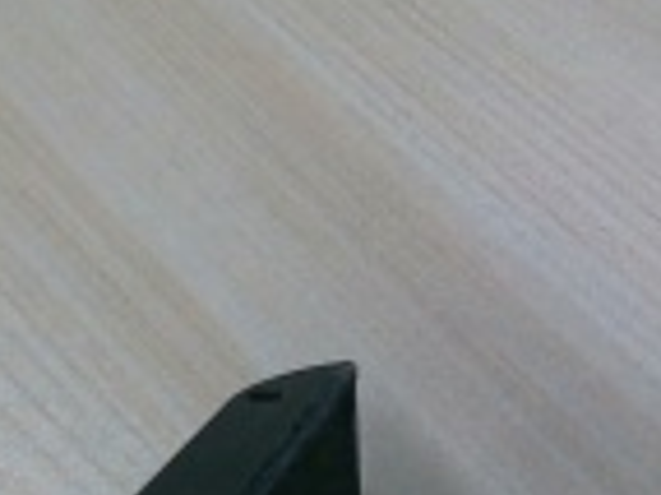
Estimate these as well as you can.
- Is the camera more than 30 cm away from point column 16, row 108?
- Nope
- how far between point column 117, row 340 and point column 16, row 108
Answer in a sentence.
- The real-world distance between point column 117, row 340 and point column 16, row 108 is approximately 4.2 cm.
- Does point column 164, row 427 lie farther from the camera than point column 67, row 11?
- Nope
- Depth of point column 140, row 464 from the viewer? Answer in a sentence.
- Point column 140, row 464 has a depth from the camera of 11.7 cm.
- Say the depth of point column 409, row 446. Answer in a sentence.
- The distance from the camera to point column 409, row 446 is 11.2 cm.
